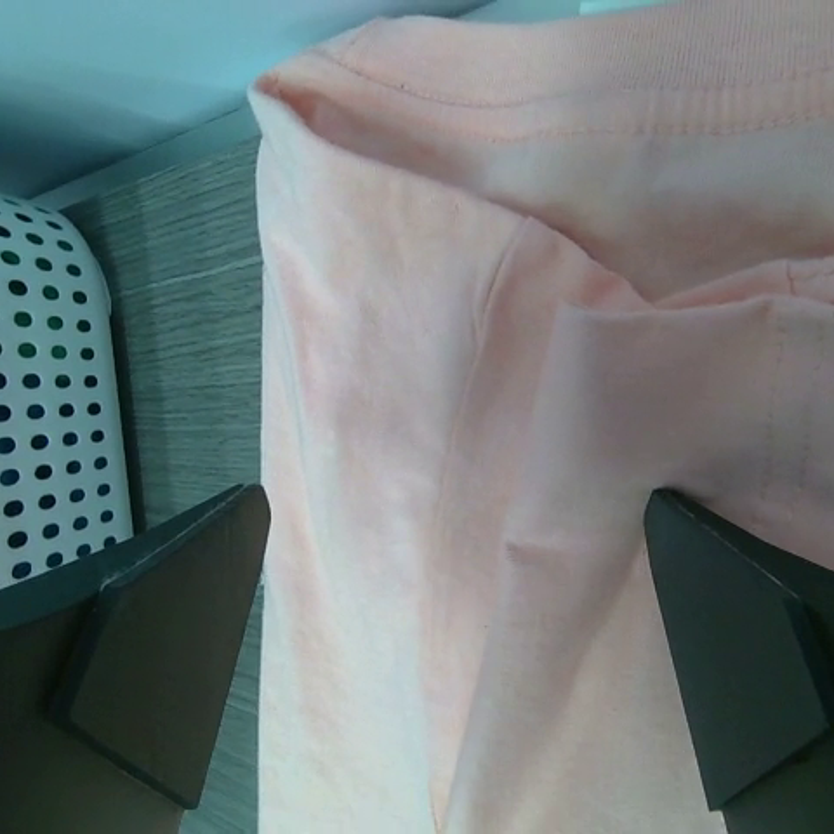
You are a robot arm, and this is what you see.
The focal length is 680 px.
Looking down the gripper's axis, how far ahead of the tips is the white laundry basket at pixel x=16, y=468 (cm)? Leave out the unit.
5.6

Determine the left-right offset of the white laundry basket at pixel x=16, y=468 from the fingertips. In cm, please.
15.6 left

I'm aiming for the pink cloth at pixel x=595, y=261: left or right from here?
right

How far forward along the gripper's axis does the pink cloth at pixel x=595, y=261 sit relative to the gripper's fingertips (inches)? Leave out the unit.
1.7

